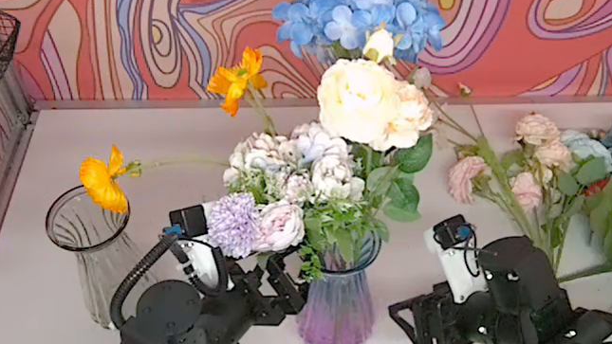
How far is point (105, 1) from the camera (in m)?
1.122
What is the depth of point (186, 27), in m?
1.164
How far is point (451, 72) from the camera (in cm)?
124.5
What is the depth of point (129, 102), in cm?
127.2
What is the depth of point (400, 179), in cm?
75.2
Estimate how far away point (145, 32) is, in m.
1.172
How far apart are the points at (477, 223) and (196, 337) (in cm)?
58.5
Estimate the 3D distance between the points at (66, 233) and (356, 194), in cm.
36.6
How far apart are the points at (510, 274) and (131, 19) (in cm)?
76.8
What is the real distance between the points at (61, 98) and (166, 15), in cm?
28.2
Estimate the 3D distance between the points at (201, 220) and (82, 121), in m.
0.671
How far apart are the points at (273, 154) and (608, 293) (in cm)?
56.6
